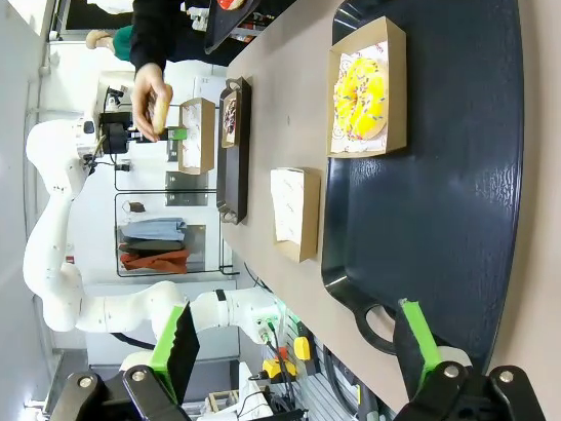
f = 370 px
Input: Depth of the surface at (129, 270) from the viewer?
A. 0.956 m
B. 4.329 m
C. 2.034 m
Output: B.
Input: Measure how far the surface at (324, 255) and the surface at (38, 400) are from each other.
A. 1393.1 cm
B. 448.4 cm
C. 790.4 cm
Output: B.
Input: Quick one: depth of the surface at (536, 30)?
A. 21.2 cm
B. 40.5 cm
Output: A.
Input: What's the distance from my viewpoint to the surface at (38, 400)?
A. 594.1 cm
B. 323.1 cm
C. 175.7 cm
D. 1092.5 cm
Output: B.
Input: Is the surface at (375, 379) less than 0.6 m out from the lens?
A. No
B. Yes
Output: B.
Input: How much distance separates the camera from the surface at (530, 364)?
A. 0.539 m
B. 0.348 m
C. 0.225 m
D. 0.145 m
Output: C.
